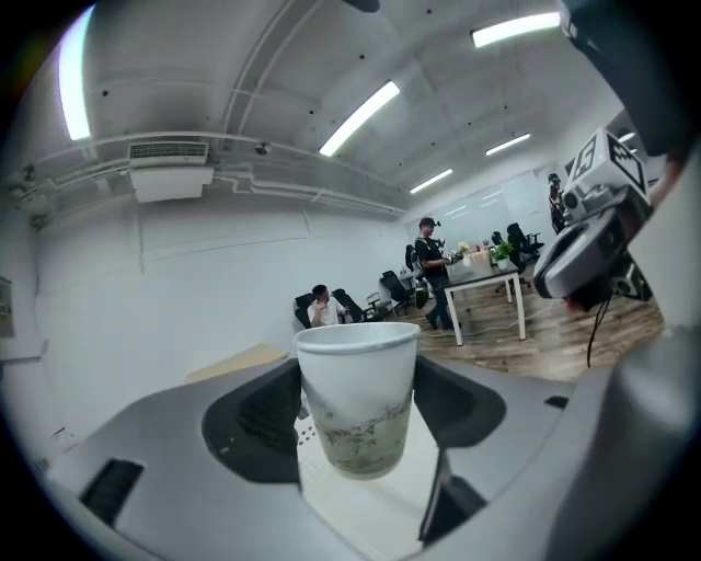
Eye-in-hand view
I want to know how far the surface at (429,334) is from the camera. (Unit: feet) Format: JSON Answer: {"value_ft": 7.6}
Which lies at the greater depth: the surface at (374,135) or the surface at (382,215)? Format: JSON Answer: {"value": "surface at (382,215)"}
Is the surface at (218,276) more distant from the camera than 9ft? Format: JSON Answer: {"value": false}
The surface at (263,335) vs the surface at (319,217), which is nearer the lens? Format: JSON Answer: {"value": "surface at (263,335)"}
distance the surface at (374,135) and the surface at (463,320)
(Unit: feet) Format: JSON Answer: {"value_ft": 12.3}
